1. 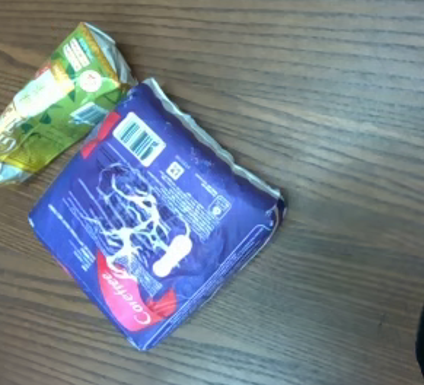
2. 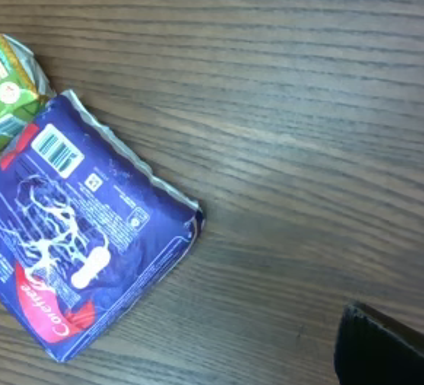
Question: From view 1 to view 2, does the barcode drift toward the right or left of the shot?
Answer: left

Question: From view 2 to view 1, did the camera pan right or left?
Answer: left

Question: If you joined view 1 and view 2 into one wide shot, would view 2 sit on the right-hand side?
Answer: yes

